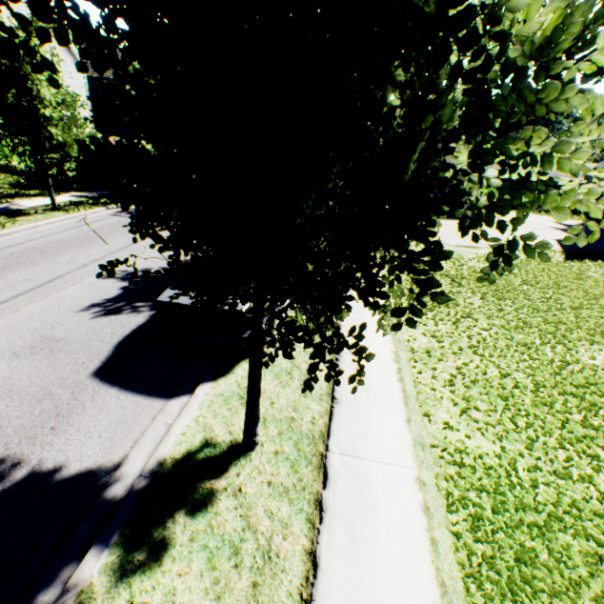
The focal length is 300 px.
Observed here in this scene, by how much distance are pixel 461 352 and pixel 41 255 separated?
1137 cm

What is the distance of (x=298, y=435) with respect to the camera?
4.23m

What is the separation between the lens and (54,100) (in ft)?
35.8

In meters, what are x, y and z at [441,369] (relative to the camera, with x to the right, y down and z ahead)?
(2.81, 1.35, 6.12)

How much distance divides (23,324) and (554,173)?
41586 millimetres

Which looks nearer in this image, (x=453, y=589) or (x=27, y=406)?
(x=453, y=589)

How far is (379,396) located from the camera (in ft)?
16.7

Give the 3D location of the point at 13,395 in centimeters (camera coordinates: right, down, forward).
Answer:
(-415, 135, 440)

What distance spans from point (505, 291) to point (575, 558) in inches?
311

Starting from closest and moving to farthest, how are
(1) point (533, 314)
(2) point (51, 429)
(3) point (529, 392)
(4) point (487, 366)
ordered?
(2) point (51, 429), (3) point (529, 392), (4) point (487, 366), (1) point (533, 314)

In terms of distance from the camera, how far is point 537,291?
9579 millimetres

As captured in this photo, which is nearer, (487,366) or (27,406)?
(27,406)

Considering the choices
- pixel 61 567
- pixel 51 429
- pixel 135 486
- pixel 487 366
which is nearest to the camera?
pixel 61 567

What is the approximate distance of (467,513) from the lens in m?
3.65

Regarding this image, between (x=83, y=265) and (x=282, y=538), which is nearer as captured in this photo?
(x=282, y=538)

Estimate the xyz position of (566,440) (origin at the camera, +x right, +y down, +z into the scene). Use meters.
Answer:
(4.14, 2.17, 4.77)

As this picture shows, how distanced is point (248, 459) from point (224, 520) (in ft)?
2.35

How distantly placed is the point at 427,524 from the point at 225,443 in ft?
8.37

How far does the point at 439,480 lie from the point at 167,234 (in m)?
11.4

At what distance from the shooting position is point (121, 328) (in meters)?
6.11

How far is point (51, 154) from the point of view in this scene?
36.7 ft

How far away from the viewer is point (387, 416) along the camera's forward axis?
473cm

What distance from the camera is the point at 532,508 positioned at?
373 cm
